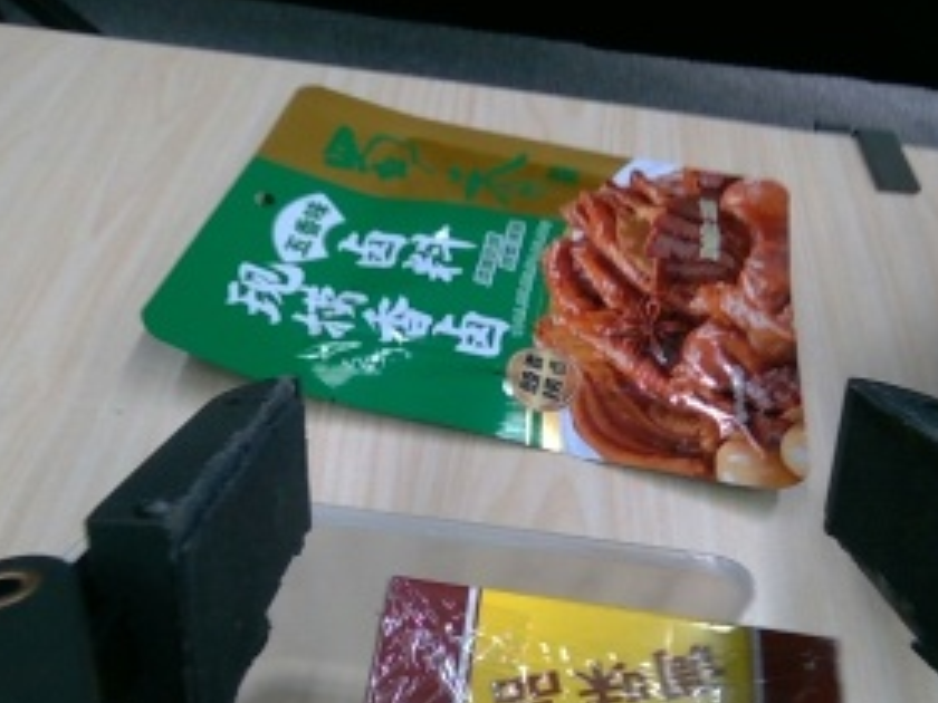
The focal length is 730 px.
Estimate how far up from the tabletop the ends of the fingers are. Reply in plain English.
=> The drop is 122 millimetres.
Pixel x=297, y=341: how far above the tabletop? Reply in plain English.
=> It's 15 millimetres up.
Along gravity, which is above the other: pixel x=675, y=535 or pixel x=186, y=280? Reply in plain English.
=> Pixel x=186, y=280 is higher.
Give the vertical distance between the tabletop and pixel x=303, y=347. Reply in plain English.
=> Its height is 15 millimetres.
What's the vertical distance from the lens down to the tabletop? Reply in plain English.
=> The camera is at 217 millimetres.
